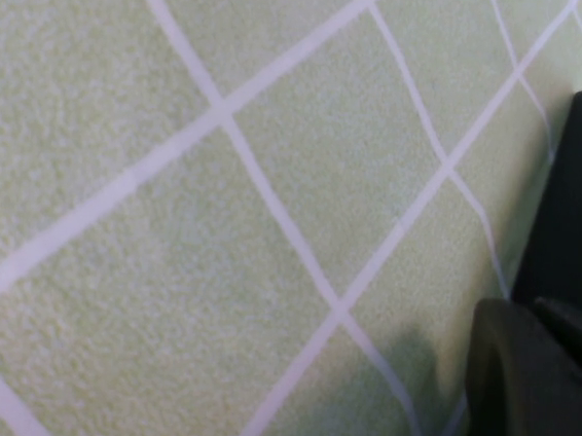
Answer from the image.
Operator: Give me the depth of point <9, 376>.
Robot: 70mm
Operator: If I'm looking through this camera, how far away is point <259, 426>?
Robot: 93mm
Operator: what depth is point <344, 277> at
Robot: 109mm
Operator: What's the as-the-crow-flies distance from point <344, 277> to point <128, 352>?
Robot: 43mm
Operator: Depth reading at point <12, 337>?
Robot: 70mm
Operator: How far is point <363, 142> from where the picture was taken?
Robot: 116mm
